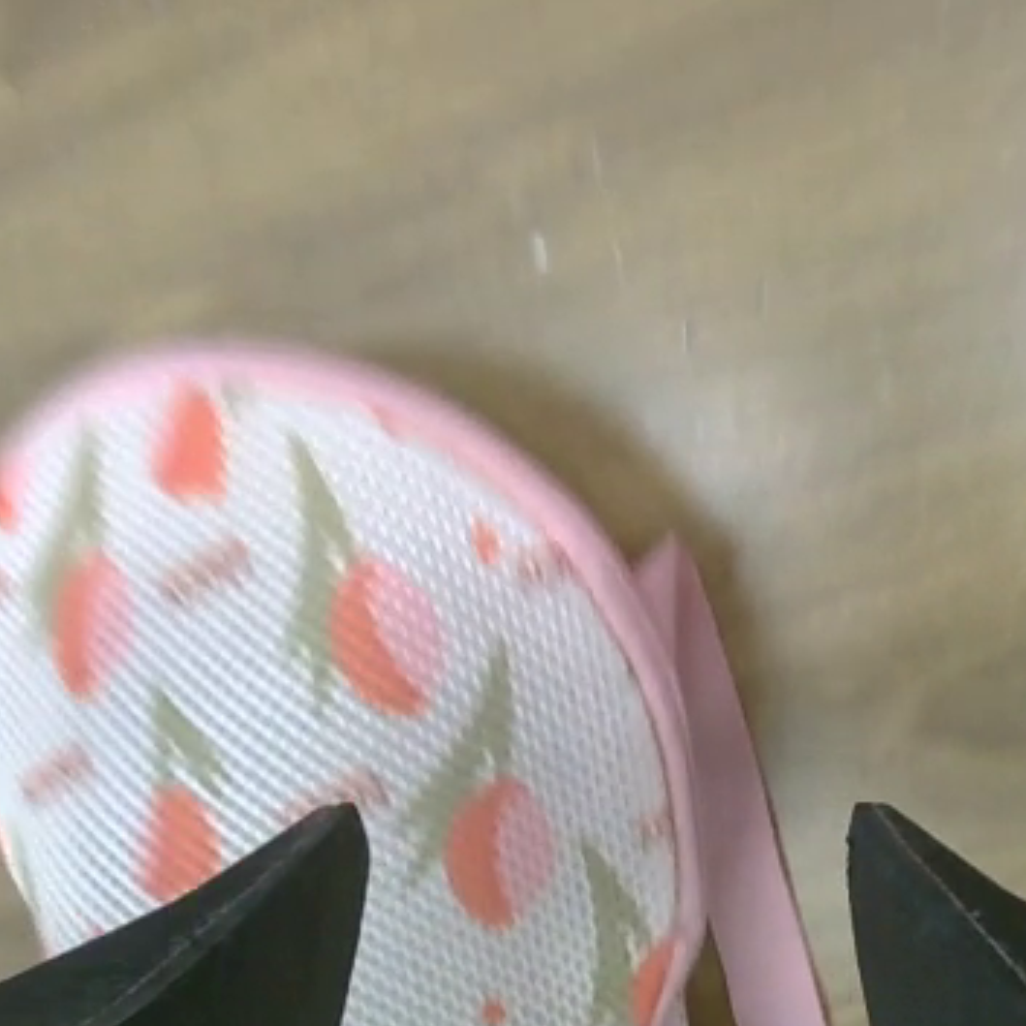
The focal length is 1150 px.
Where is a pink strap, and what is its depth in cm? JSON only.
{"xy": [760, 934], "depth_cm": 26.1}
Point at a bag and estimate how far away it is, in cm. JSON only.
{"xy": [263, 591], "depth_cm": 21.8}
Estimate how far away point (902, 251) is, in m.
0.222
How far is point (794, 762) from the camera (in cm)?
25.0
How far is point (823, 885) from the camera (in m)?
0.254
